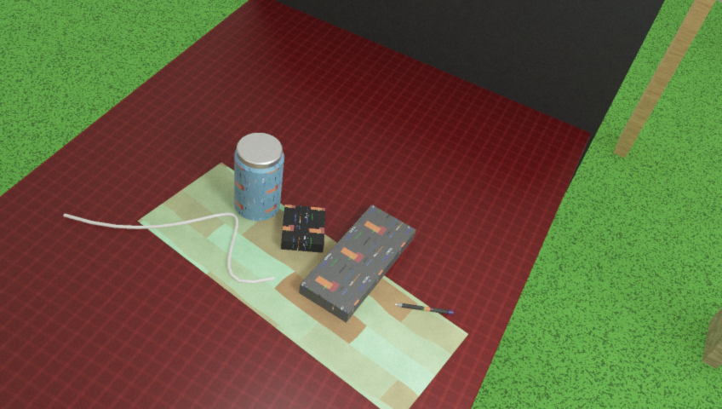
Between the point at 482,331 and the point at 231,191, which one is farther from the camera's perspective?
the point at 231,191

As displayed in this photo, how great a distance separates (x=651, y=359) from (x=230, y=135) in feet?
4.880

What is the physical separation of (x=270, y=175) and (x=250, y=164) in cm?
4.3

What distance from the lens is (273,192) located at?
1.303m

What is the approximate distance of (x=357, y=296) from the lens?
1.233 metres

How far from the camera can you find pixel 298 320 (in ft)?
3.995

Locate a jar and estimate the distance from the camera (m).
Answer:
(258, 176), 1.256 m

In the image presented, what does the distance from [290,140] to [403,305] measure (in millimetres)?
458

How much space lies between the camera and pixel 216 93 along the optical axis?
62.10 inches

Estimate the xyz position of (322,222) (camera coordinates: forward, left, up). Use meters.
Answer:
(1.337, 0.072, -0.034)

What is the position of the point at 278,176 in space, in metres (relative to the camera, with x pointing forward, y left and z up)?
(1.286, 0.147, 0.049)

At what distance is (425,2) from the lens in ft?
5.419

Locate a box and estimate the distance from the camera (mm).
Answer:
(303, 228), 1321 mm

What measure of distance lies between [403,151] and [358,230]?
0.914ft

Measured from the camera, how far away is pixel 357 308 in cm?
124.7

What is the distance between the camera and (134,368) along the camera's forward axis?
3.669 ft

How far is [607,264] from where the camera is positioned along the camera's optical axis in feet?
7.967

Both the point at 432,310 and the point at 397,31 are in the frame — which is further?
the point at 397,31

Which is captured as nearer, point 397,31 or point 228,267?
point 228,267
